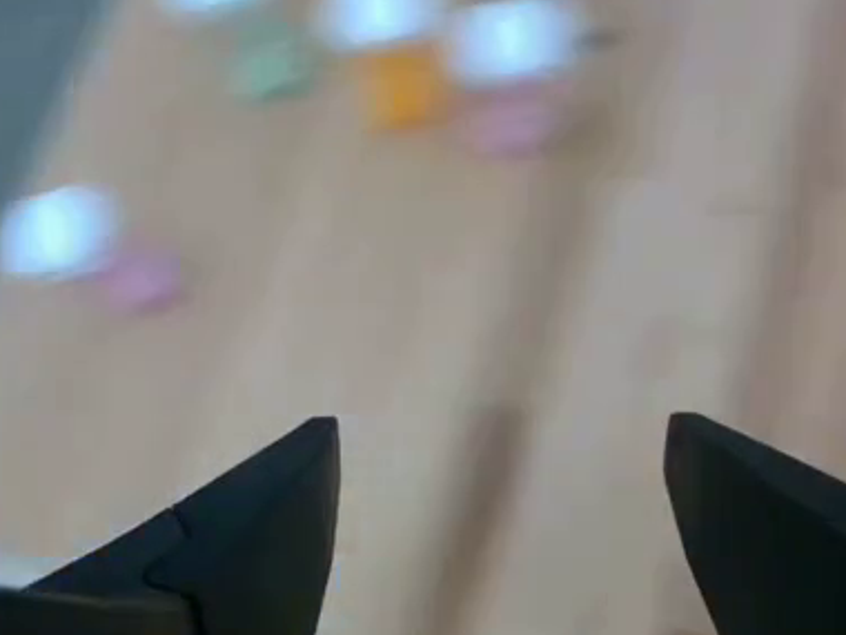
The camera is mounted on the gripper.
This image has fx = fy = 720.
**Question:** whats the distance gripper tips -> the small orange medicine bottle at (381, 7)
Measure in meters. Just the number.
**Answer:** 0.162

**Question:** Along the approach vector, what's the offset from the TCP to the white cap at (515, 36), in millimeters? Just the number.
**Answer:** 133

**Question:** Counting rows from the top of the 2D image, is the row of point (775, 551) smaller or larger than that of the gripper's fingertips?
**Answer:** larger

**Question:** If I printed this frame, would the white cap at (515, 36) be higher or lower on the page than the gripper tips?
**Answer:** higher

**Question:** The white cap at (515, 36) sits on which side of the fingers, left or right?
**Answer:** right

